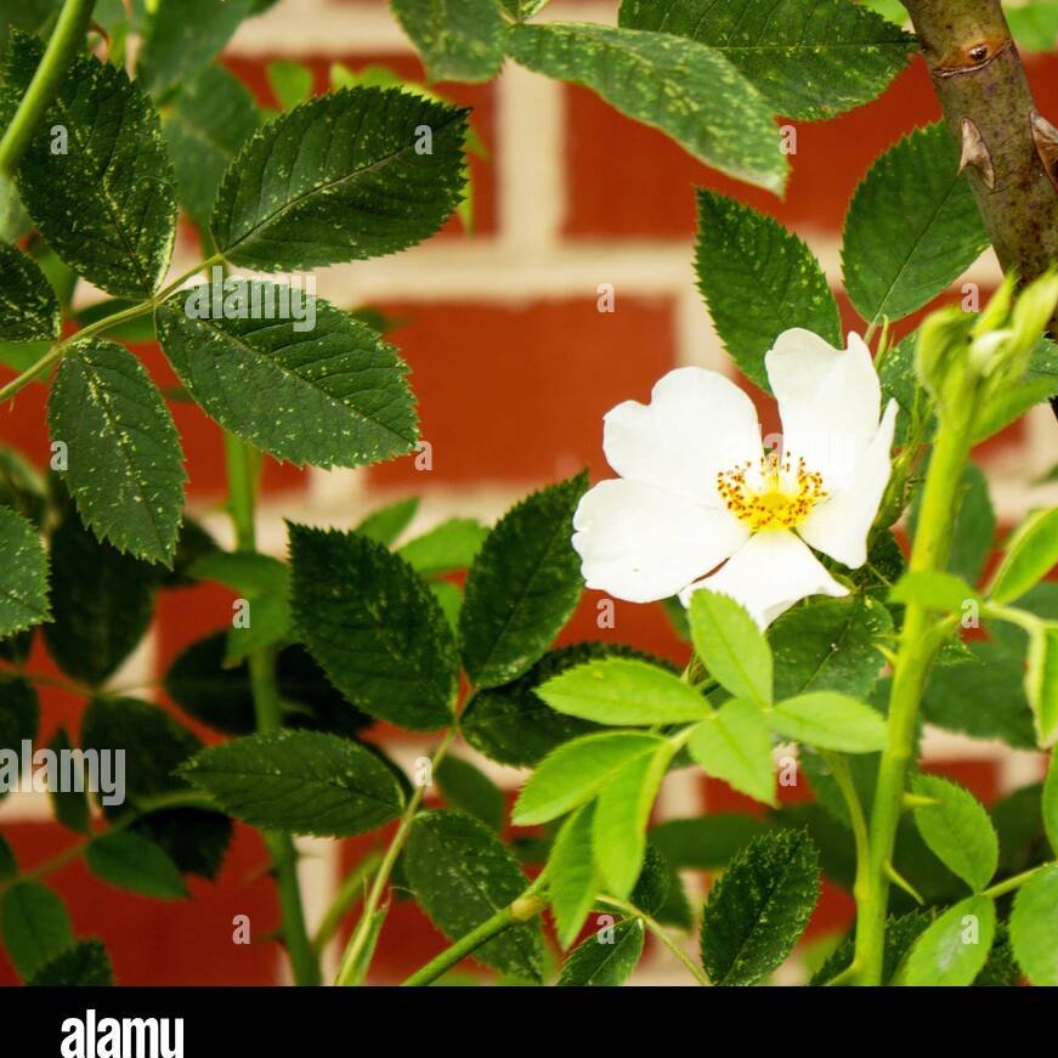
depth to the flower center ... 38 centimeters
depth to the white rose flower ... 39 centimeters
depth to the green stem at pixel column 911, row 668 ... 34 centimeters
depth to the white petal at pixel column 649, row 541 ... 38 centimeters
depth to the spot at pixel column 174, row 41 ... 50 centimeters
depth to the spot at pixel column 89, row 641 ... 51 centimeters
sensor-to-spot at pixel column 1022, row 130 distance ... 37 centimeters
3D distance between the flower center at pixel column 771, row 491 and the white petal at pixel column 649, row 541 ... 2 centimeters
